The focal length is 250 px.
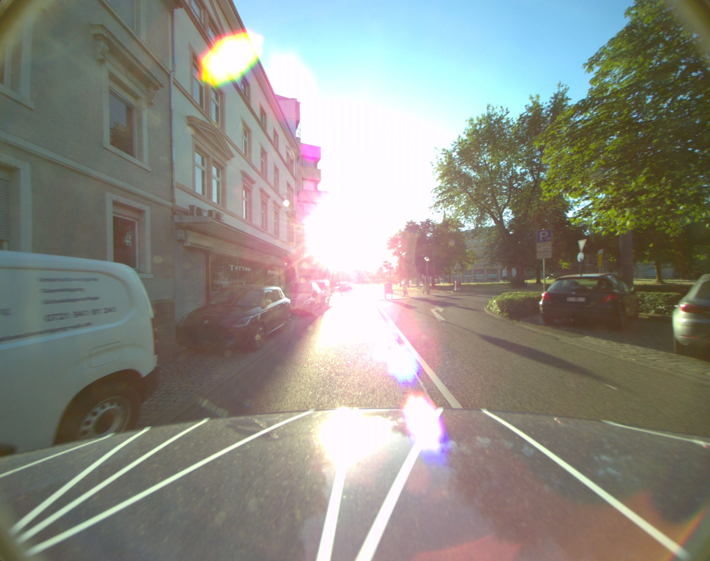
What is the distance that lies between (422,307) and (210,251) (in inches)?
443

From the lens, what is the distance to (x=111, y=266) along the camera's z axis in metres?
6.98

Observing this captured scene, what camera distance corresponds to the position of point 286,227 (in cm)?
2298

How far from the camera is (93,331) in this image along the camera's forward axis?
219cm

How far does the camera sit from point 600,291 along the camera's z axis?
257 inches

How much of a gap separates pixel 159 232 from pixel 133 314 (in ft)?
25.6

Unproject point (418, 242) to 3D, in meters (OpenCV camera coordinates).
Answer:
(11.90, -7.84, 47.39)

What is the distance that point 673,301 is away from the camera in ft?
25.4

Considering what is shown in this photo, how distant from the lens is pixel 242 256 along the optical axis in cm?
1402

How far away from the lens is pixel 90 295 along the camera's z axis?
2221 mm

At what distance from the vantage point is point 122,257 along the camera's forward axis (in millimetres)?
7514

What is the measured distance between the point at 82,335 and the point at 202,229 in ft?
28.0

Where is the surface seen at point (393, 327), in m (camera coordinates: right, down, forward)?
(1.31, 1.57, 8.89)

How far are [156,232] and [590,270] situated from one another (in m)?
61.9

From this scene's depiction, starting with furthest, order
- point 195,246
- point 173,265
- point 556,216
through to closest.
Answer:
point 556,216 → point 195,246 → point 173,265

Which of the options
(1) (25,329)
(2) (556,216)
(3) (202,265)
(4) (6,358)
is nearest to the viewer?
(4) (6,358)

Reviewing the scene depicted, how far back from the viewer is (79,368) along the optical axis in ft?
6.62

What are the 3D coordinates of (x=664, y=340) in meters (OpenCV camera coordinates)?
(7.21, 1.35, 5.84)

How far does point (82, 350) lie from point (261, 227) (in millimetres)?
16504

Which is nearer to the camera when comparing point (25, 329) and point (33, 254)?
point (25, 329)

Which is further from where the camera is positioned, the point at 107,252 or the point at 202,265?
the point at 202,265

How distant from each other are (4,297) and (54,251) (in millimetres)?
5904

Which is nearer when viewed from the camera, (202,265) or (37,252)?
(37,252)
